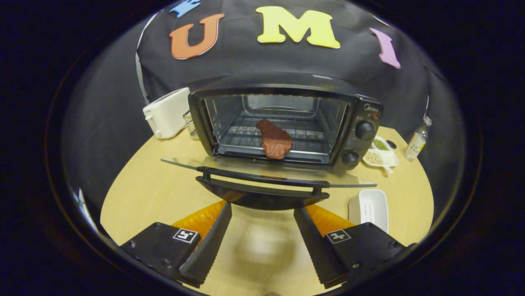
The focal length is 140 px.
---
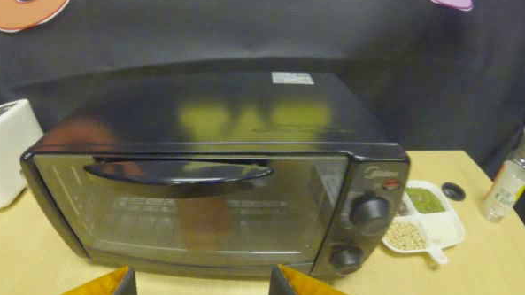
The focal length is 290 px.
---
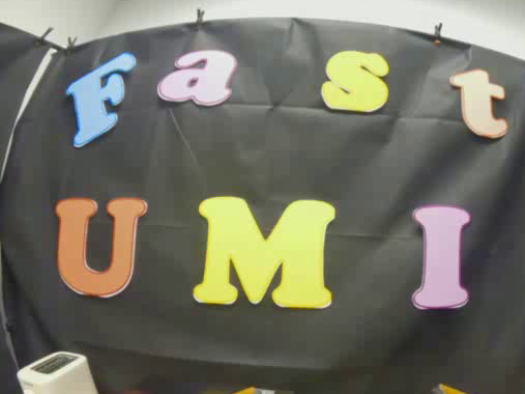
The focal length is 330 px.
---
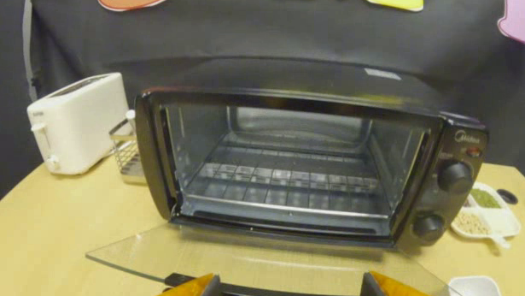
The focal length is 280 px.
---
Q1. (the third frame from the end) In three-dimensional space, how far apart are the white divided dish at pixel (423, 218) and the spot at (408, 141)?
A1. 0.368 metres or so.

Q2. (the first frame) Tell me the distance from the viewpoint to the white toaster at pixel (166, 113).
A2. That's 0.379 metres.

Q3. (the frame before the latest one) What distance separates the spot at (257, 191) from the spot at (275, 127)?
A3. Roughly 0.209 metres.

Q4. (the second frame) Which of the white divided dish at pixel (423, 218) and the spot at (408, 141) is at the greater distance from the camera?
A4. Looks like the spot at (408, 141).

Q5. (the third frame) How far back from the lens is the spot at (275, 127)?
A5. I'd estimate 0.912 metres.

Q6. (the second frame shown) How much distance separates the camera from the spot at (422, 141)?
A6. 0.683 metres.

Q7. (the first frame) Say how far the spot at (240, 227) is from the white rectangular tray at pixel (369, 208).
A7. Somewhere around 0.249 metres.

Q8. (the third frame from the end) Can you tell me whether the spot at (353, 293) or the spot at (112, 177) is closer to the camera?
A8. It's the spot at (112, 177).

